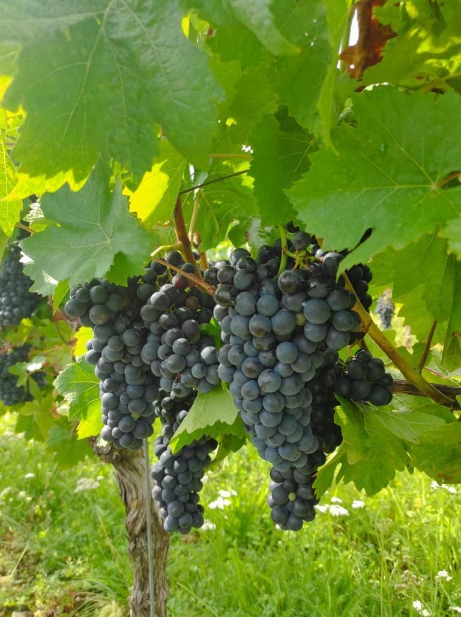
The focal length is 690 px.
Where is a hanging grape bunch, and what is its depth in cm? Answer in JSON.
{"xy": [288, 357], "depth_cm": 46.7}
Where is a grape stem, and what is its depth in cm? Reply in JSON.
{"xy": [396, 356], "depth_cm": 54.1}
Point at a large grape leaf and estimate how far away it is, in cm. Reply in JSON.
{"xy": [89, 234], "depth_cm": 54.2}
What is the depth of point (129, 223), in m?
0.509
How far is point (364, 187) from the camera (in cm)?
42.1
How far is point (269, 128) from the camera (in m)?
0.496
